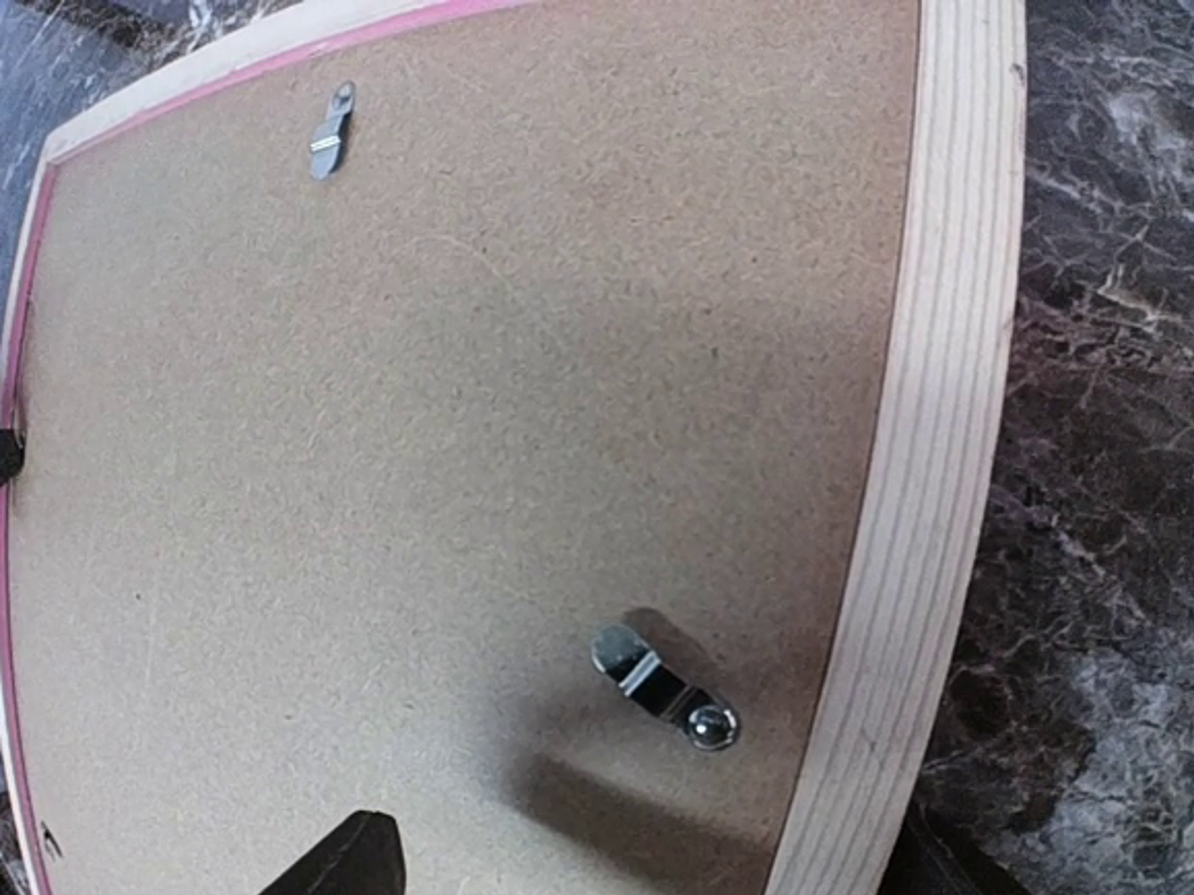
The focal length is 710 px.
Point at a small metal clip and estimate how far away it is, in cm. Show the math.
Pixel: (625, 658)
Opposite edges: (596, 636), (730, 743)
Size in pixels = sqrt((730 - 596)**2 + (743 - 636)**2) = 171 px
Actual size ~ 2.7 cm
Distance = focal length * actual size / size in pixels = 710 * 2.7 / 171 = 11.2 cm
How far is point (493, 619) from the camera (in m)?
0.119
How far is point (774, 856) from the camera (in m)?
0.099
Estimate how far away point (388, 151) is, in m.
0.129
